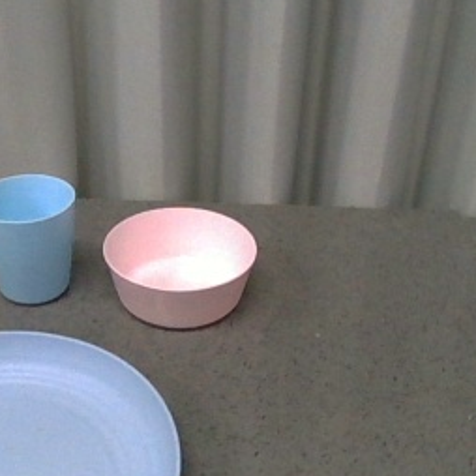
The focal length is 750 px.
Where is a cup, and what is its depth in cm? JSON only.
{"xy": [21, 261], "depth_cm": 56.4}
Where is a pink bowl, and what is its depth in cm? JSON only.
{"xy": [178, 261], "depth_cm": 63.6}
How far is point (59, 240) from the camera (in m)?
0.568
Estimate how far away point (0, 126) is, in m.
0.702
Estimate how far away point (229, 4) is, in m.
0.671
